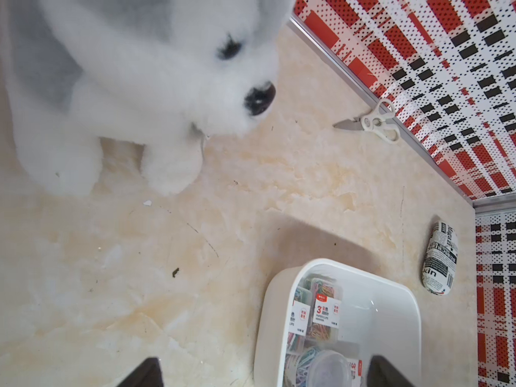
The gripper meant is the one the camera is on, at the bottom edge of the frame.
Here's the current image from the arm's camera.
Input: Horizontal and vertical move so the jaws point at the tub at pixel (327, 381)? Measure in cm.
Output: The move is 6.8 centimetres to the right and 17.1 centimetres down.
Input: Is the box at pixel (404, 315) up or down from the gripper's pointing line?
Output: To aim directly at the box at pixel (404, 315), the end effector must shift, in its own frame, down.
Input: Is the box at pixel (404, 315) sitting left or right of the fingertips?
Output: For the box at pixel (404, 315), it's right.
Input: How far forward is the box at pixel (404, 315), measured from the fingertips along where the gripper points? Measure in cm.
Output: It's 21.4 centimetres.
